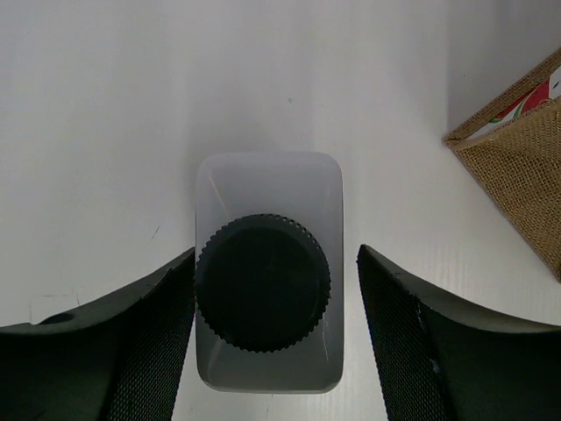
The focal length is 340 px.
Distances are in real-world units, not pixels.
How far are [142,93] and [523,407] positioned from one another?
280 mm

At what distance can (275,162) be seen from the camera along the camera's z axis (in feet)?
0.374

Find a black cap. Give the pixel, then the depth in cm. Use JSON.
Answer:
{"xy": [264, 282], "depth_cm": 9.2}

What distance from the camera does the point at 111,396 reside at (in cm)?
7.2

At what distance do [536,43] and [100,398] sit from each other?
0.328 meters

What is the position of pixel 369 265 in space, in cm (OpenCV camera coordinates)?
(3.3, 2.0, 13.0)

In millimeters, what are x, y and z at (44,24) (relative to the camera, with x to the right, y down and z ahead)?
(-186, -147, 265)

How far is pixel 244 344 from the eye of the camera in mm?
92

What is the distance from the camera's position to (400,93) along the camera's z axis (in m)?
0.252

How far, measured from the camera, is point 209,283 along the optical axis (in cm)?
9.3

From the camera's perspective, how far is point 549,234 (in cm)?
22.9

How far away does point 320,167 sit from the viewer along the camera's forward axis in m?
0.113

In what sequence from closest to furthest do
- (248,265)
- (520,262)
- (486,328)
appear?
(486,328)
(248,265)
(520,262)

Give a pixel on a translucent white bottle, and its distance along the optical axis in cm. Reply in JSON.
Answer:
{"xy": [268, 180], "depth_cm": 11.2}

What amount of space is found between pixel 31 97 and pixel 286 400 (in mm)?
301

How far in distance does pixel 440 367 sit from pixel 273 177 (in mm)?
70

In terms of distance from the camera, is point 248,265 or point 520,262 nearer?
point 248,265

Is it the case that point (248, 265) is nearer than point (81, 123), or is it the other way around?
point (248, 265)

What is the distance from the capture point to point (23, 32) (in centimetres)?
26.5
